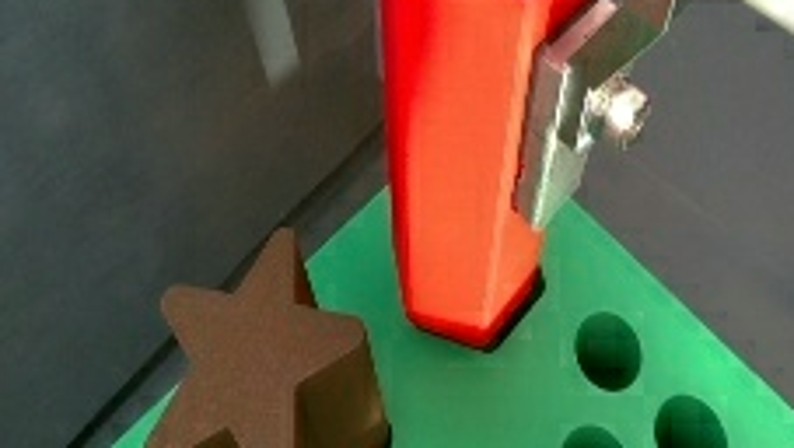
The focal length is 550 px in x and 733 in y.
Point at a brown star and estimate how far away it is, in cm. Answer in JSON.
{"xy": [278, 404], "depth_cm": 12.6}
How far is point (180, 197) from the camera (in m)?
0.241
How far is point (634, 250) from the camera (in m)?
0.260
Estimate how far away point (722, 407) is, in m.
0.172
